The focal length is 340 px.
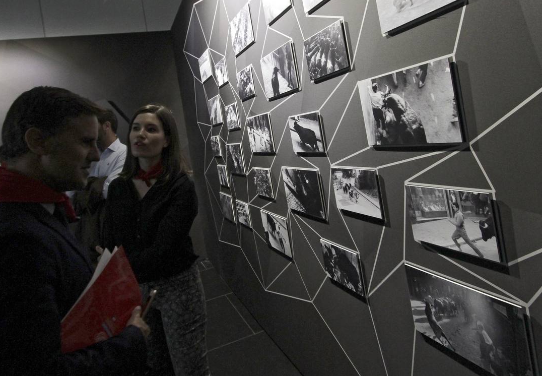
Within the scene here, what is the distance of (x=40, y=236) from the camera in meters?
0.78

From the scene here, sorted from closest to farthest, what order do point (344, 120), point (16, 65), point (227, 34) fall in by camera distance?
point (344, 120)
point (227, 34)
point (16, 65)

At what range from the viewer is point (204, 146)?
3828 mm

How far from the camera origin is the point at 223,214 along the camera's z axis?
137 inches

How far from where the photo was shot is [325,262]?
1693 millimetres

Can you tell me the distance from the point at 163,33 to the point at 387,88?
166 inches

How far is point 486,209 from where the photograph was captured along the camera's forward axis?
871mm

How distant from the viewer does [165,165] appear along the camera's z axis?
1743mm

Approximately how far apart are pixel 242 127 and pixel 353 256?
1364 mm

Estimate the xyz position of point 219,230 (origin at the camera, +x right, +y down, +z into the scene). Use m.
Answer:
(-0.56, 0.46, 3.79)

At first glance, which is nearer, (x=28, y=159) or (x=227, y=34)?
(x=28, y=159)

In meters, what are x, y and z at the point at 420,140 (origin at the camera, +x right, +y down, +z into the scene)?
(0.44, -0.14, 1.01)

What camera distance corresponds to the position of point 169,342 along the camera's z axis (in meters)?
1.63

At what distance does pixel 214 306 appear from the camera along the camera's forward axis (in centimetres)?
349

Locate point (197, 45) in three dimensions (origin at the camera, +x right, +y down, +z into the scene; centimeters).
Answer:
(-73, -141, 332)

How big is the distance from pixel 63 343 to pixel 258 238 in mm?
1845

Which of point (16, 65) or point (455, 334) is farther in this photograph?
point (16, 65)

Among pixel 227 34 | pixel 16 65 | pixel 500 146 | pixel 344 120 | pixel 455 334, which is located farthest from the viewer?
pixel 16 65

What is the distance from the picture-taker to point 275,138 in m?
1.96

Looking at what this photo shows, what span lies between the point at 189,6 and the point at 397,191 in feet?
10.1

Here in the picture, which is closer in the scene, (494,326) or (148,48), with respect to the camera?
(494,326)

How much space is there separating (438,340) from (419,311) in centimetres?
10

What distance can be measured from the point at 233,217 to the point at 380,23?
91.9 inches
